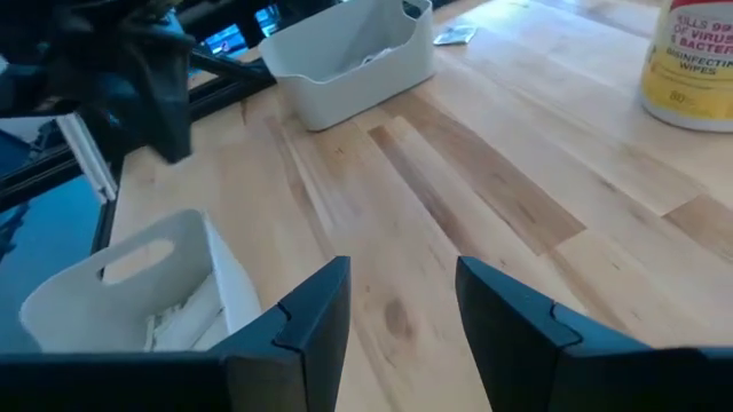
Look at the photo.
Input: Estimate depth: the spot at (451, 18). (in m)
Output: 0.554 m from the camera.
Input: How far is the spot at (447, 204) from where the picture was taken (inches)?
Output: Around 12.6 in.
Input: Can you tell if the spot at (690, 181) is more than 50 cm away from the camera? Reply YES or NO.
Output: NO
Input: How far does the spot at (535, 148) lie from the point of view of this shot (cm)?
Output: About 33.5 cm from the camera.
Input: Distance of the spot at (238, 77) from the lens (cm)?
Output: I'd estimate 54.7 cm.
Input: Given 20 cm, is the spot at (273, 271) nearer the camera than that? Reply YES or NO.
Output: NO
